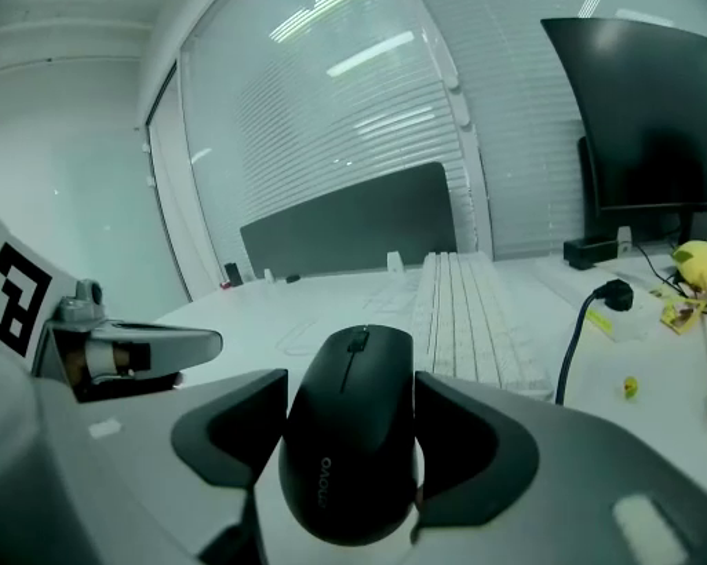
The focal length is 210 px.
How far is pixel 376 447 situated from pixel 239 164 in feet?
3.210

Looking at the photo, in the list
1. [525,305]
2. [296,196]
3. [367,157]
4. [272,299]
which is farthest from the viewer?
[296,196]

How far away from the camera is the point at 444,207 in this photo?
43.2cm

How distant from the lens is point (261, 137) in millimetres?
627

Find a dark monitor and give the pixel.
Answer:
(663, 121)

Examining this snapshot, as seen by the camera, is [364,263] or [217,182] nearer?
[364,263]

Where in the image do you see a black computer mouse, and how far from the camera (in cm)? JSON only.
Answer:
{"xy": [350, 438], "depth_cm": 7.7}

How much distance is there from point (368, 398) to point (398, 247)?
1.530 ft

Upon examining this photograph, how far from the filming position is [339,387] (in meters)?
0.096

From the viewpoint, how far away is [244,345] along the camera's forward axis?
0.366 m

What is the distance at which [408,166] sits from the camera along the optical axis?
0.463 m

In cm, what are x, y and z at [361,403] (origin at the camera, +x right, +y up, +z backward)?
(0.4, -5.6, -8.9)

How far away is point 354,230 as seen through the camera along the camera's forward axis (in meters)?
0.559

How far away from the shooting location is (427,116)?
395 millimetres

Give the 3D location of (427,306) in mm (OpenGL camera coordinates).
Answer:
(99, -33, -268)

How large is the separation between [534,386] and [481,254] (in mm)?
334

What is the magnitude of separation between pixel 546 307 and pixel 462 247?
0.880 feet

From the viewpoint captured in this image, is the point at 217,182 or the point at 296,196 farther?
the point at 217,182

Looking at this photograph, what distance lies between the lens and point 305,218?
24.43 inches
